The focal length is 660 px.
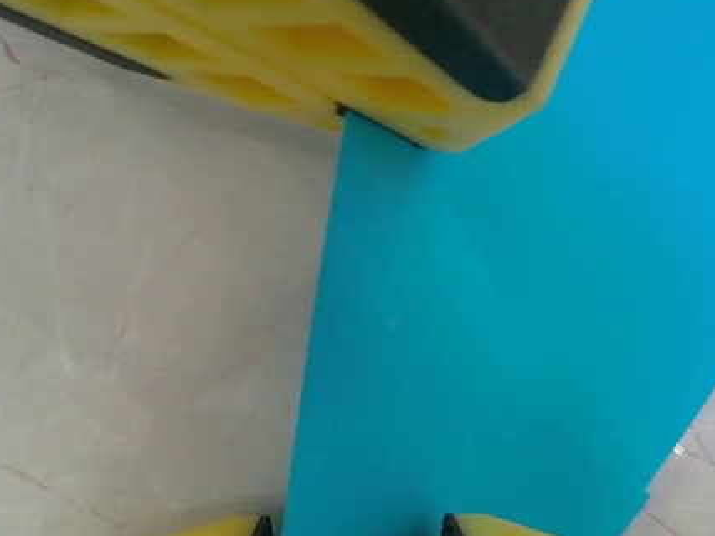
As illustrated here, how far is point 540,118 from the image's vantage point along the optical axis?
12.1 cm

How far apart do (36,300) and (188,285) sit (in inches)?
0.89

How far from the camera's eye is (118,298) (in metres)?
0.10

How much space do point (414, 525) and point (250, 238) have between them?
52 mm

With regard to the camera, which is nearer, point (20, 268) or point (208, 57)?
point (208, 57)

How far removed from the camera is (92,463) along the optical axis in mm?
93

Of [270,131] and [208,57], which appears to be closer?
[208,57]

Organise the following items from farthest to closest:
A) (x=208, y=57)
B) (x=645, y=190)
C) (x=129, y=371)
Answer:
(x=645, y=190)
(x=129, y=371)
(x=208, y=57)

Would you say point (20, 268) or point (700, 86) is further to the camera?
point (700, 86)

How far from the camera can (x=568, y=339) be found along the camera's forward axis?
0.374 ft

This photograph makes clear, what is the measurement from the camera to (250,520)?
0.277 ft

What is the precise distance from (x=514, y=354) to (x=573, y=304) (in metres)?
0.01

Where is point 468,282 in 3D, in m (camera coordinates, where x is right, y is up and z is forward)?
(0.018, -0.002, 0.109)

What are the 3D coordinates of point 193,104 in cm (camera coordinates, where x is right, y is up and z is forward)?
(-2.8, 2.8, 11.4)

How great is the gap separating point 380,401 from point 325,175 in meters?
0.04

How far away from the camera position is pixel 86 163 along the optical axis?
106 millimetres

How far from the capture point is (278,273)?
10.8 cm

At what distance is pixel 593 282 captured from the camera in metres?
0.12

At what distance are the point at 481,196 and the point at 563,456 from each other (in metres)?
0.05

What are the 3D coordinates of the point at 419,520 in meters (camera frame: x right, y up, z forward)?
(0.010, -0.039, 0.100)

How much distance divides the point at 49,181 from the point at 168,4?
0.222 ft

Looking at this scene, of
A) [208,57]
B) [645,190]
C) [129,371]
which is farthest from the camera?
[645,190]

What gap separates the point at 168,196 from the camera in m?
0.11
